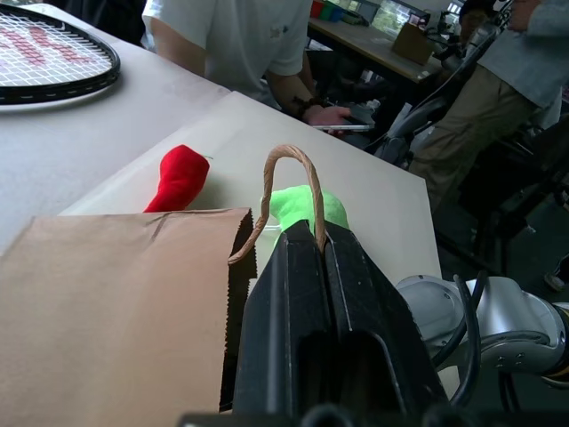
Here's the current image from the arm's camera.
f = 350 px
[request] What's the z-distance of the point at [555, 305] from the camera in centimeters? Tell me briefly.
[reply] Close to 25.3 cm.
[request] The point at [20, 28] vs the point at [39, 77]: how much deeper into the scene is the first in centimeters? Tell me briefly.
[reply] Around 7.3 cm deeper.
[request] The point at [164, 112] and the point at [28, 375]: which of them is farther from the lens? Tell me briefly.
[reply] The point at [164, 112], I'd say.
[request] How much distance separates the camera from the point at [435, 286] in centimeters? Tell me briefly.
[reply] Its depth is about 23.9 cm.
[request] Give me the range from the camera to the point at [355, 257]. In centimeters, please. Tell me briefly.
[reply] The camera is 7.3 cm from the point at [355, 257].
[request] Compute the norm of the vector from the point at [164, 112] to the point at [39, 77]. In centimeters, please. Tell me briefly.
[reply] ~14.4 cm
